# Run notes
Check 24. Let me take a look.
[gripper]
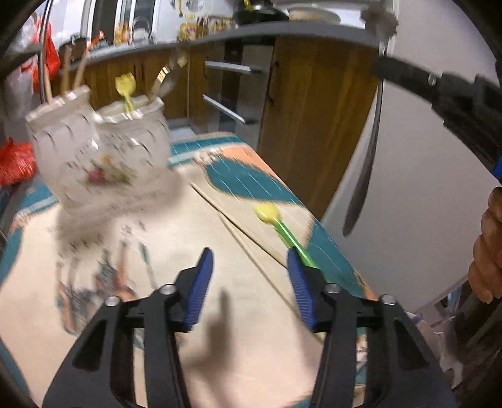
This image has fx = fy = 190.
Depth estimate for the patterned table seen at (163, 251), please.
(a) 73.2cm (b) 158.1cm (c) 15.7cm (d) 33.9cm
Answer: (c)
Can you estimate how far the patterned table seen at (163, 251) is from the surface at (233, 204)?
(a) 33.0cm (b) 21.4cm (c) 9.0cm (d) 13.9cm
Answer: (c)
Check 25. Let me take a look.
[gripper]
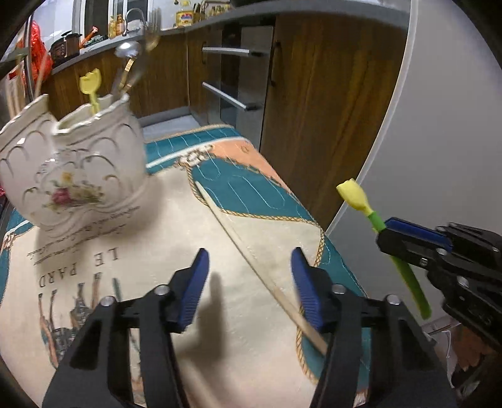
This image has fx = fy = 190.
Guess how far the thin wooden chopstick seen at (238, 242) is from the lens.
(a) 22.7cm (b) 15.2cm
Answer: (b)
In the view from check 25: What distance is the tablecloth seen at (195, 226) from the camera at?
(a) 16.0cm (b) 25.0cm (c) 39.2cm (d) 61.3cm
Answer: (a)
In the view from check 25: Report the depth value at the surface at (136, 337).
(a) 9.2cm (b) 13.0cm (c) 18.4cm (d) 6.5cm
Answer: (a)
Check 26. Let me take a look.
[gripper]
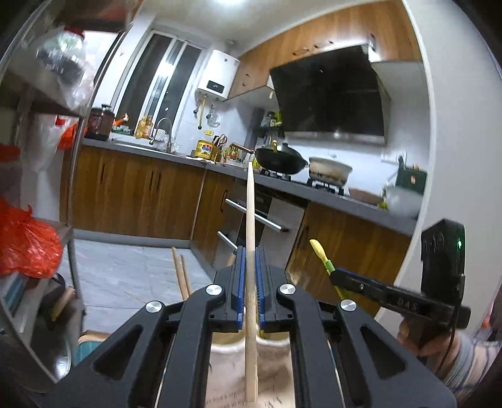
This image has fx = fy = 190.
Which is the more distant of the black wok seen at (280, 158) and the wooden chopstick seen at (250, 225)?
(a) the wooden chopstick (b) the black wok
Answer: (b)
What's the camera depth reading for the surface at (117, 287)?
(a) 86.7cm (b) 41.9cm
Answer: (a)
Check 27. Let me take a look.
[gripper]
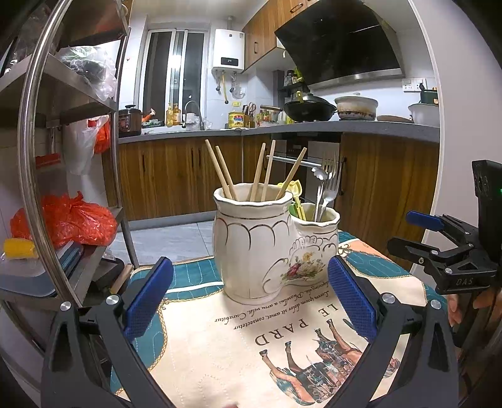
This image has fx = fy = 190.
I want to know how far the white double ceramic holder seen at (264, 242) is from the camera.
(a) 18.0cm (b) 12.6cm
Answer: (a)
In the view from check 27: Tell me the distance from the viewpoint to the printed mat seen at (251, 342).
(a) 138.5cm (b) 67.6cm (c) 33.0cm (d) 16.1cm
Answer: (d)
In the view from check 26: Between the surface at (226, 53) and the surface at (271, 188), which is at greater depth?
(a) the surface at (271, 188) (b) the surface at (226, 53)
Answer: (b)
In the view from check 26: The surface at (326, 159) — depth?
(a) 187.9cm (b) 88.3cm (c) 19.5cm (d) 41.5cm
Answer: (b)
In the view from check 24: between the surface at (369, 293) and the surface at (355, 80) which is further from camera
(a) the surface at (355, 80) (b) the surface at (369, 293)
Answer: (a)
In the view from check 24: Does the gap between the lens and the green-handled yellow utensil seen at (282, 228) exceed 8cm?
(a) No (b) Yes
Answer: (b)
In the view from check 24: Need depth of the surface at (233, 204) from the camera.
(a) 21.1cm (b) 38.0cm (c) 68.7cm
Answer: (a)
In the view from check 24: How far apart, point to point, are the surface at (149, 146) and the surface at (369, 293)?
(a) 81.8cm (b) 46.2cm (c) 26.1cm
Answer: (c)
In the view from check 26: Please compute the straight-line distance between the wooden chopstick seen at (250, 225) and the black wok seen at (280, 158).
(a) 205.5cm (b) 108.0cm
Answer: (b)
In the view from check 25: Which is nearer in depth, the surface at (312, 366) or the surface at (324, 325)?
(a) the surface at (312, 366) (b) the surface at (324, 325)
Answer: (b)
